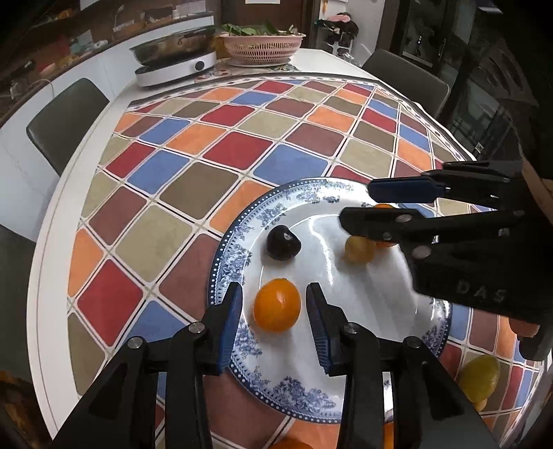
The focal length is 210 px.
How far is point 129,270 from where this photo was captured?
6.45 inches

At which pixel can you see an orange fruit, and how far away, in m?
[276, 305], 0.122 m

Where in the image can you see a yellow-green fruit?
[480,378]

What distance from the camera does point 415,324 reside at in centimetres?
14.1

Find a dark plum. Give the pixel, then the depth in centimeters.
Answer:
(283, 241), 16.0 centimeters

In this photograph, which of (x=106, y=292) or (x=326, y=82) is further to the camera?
(x=326, y=82)

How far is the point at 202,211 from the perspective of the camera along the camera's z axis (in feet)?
0.653

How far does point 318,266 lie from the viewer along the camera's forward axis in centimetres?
17.0

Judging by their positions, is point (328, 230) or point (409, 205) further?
point (409, 205)

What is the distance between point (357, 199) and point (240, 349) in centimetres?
17.1

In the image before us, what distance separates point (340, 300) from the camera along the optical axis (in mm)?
156

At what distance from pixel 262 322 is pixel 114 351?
0.456 feet

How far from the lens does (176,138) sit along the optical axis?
10.45 inches

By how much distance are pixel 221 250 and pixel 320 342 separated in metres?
0.110

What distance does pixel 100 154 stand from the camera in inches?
10.15

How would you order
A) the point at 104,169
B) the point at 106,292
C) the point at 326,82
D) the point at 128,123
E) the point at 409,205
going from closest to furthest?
the point at 106,292
the point at 409,205
the point at 104,169
the point at 128,123
the point at 326,82

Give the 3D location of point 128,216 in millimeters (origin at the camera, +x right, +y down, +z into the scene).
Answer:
(-160, -20, 194)

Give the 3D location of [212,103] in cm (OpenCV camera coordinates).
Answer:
(-11.3, -23.9, 32.3)

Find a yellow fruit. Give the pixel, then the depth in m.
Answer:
(359, 249), 0.158 m

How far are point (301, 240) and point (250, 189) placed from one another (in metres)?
0.077

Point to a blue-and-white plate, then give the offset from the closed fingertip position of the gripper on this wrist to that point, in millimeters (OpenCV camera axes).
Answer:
(241,241), offset (-26, -29, 40)

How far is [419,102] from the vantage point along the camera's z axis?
17.31 inches
